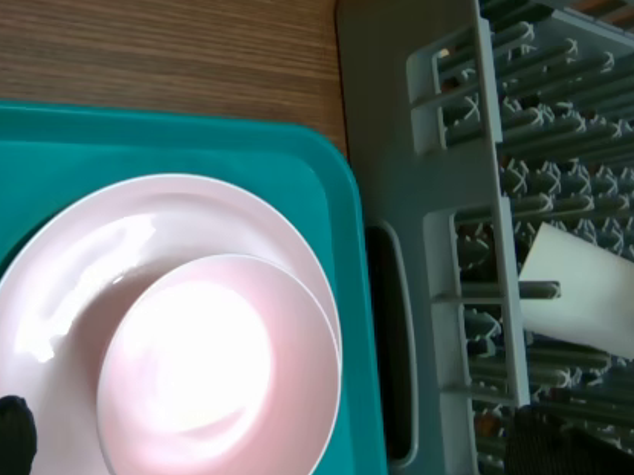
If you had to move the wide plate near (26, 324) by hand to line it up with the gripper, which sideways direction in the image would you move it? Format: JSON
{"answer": "right"}

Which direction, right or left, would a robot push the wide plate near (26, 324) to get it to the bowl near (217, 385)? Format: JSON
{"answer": "right"}

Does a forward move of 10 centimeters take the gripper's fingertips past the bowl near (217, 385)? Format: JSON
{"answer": false}

